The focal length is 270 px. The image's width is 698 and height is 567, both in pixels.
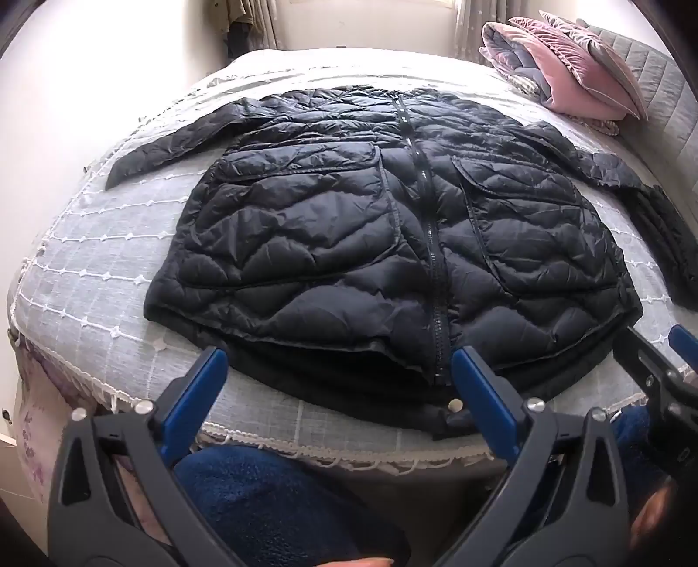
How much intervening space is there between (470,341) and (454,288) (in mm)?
48

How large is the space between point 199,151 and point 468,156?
1.550 ft

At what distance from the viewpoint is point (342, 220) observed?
0.228 metres

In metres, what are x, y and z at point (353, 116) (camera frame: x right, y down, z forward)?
(0.022, -0.277, 0.410)

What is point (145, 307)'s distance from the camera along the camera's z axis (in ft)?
0.729

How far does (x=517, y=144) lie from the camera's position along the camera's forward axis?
306mm

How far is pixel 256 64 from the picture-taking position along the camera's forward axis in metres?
1.023

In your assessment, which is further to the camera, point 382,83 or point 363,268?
point 382,83

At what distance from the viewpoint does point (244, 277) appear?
0.220m

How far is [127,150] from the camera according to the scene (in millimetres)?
514

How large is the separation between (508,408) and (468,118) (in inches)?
21.33

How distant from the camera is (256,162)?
311mm

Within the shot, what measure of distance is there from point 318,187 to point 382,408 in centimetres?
21.2

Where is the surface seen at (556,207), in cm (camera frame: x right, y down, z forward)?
(25.9, -8.2, 23.9)

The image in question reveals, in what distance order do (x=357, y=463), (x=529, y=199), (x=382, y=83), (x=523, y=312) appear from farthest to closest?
1. (x=382, y=83)
2. (x=529, y=199)
3. (x=523, y=312)
4. (x=357, y=463)

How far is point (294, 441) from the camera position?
16.8 centimetres

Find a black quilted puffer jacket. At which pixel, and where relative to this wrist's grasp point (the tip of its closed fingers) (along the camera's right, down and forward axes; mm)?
[393, 235], offset (43, -68, 83)

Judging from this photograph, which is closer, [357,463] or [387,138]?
[357,463]
